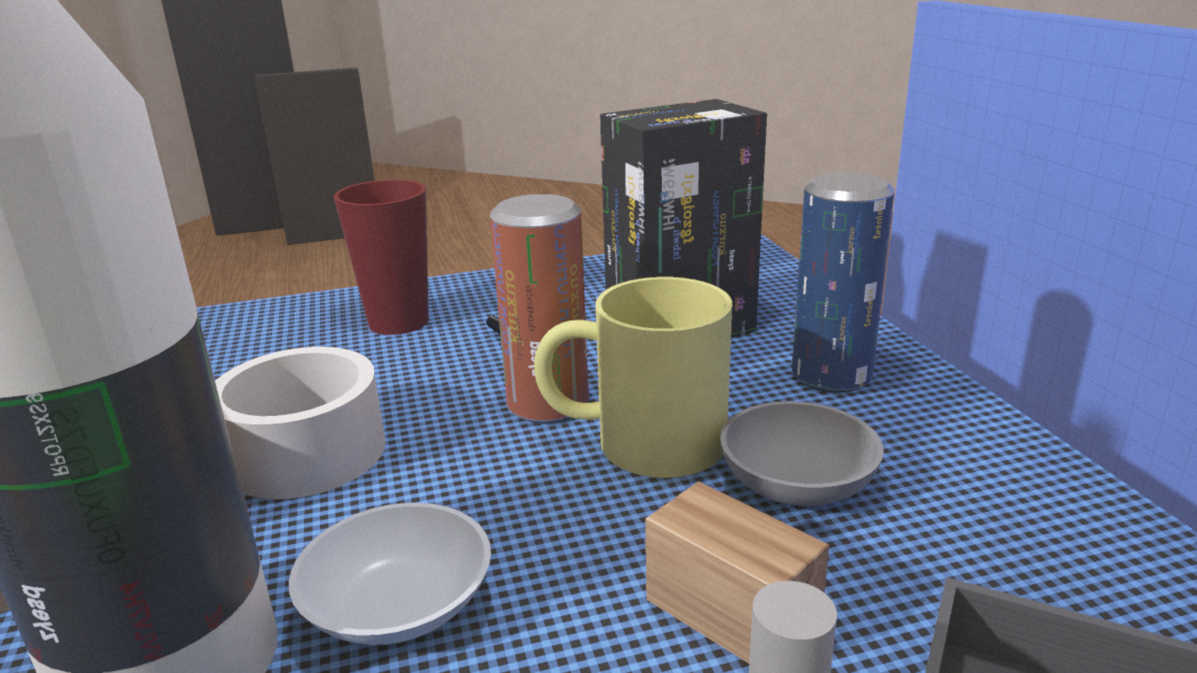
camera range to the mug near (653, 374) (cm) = 45.9
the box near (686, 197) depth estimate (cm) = 58.0
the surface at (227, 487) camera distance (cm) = 33.6
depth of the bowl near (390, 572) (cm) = 41.6
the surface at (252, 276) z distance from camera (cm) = 313.9
